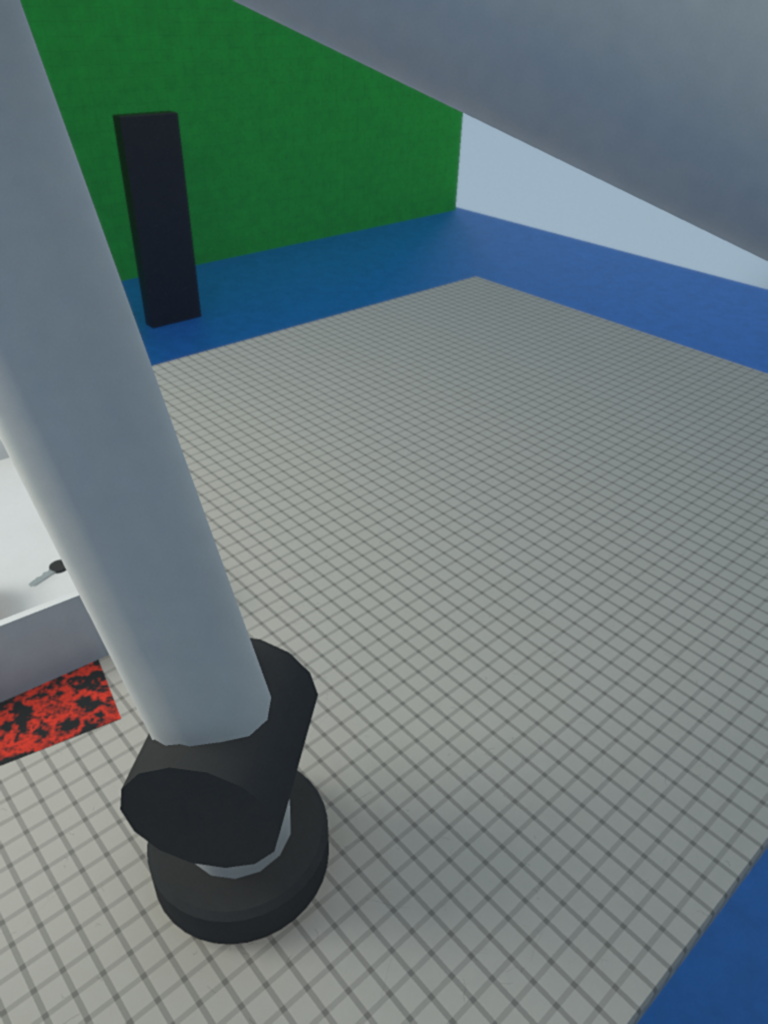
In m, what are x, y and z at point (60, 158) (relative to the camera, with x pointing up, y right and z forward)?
(0.124, -0.114, 0.263)

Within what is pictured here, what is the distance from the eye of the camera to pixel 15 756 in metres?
0.57

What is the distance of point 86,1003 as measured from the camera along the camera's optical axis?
434 millimetres

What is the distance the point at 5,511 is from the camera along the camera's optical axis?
830mm

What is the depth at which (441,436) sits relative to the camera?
1.00 metres

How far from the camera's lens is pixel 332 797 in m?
0.55

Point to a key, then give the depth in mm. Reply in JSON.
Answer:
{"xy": [52, 570], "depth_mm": 743}

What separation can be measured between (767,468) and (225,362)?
31.41 inches

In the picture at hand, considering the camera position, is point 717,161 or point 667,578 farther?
point 667,578

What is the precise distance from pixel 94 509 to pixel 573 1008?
394 millimetres

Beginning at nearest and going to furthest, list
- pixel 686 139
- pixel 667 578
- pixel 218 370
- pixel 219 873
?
pixel 686 139 < pixel 219 873 < pixel 667 578 < pixel 218 370

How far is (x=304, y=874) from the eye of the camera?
18.34 inches

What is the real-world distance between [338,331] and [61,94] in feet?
9.90

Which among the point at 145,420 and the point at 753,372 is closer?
the point at 145,420

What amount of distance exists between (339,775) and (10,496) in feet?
1.75

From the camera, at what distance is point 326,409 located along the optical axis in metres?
1.06

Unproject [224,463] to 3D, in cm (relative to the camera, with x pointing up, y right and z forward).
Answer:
(6.1, -19.9, 93.3)

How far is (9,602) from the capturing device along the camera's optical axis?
2.324 ft
